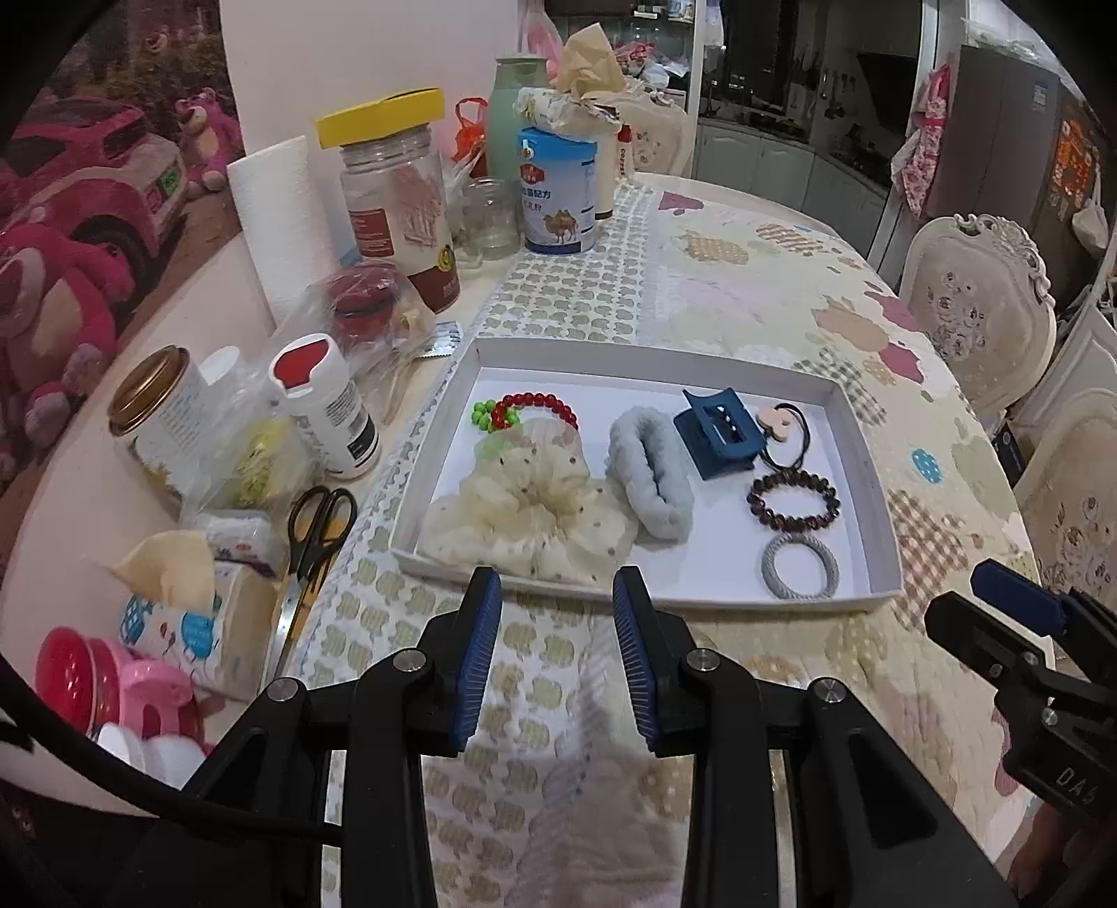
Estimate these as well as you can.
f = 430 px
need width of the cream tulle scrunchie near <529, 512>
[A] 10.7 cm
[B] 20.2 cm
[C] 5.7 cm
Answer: [A]
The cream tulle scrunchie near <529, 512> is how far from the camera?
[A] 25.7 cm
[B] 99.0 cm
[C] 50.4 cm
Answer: [A]
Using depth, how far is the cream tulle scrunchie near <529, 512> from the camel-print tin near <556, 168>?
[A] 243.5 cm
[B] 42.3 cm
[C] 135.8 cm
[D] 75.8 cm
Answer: [B]
